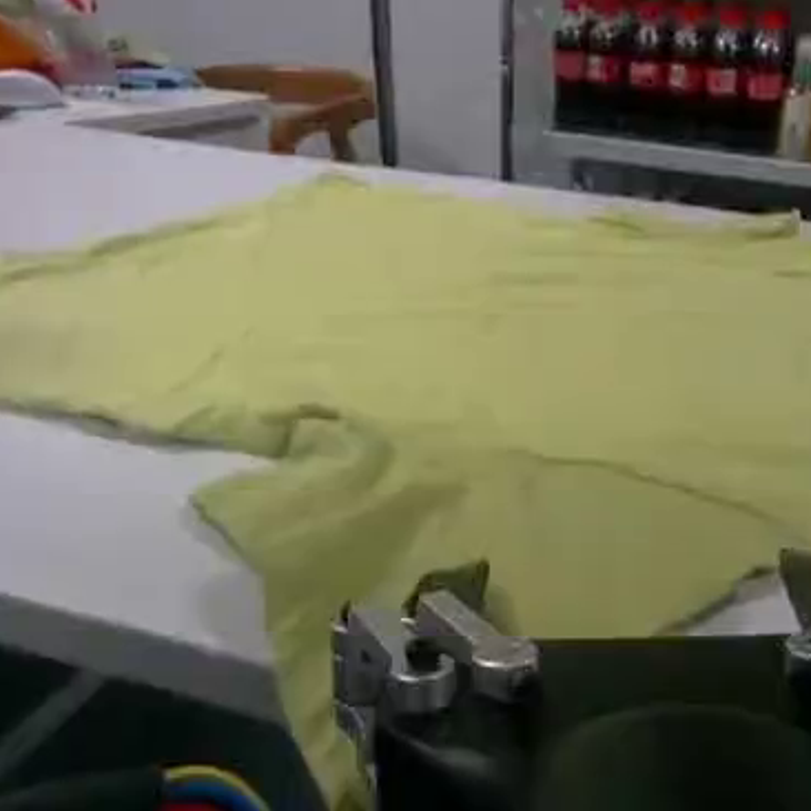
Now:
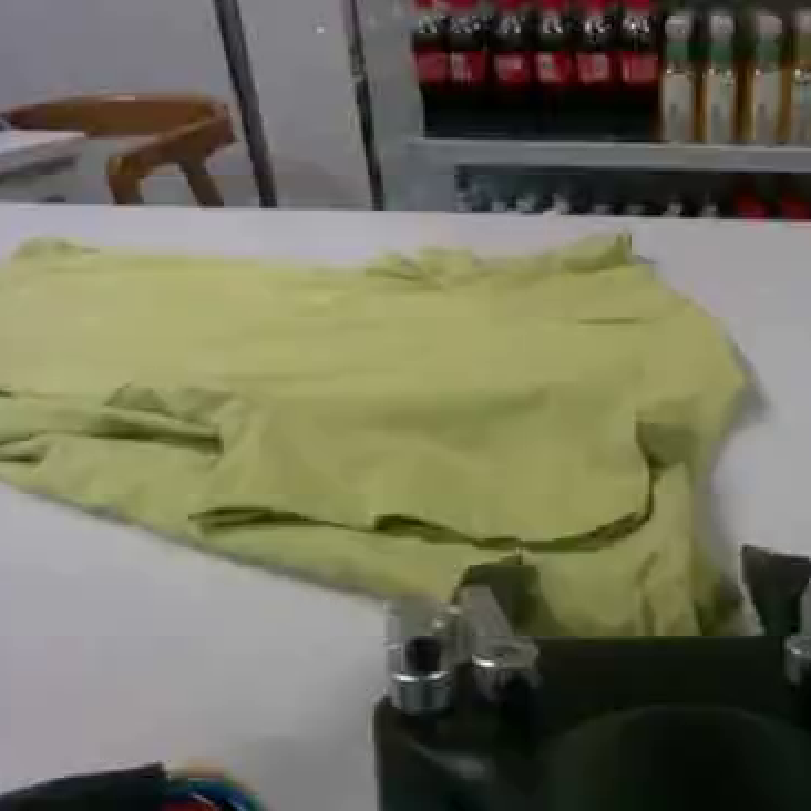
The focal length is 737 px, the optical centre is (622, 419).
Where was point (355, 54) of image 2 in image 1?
[506, 45]
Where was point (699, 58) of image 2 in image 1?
out of view
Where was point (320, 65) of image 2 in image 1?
[457, 54]
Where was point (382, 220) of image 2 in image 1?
[549, 193]
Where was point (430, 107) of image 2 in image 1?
[562, 103]
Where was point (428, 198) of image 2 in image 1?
[548, 187]
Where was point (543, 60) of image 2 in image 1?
[675, 70]
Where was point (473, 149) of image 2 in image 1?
[597, 145]
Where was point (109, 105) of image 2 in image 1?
[267, 73]
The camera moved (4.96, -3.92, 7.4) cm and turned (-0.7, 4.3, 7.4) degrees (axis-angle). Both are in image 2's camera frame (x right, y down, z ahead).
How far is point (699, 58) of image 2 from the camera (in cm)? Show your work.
In image 1: out of view, so can't triangulate
Depth by eye ~ 121.5 cm
